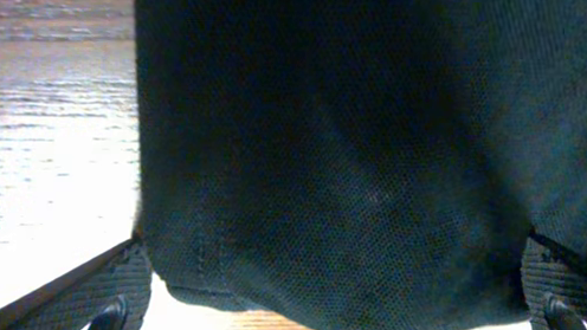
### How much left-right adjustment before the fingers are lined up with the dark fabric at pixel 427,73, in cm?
right: 1.9 cm

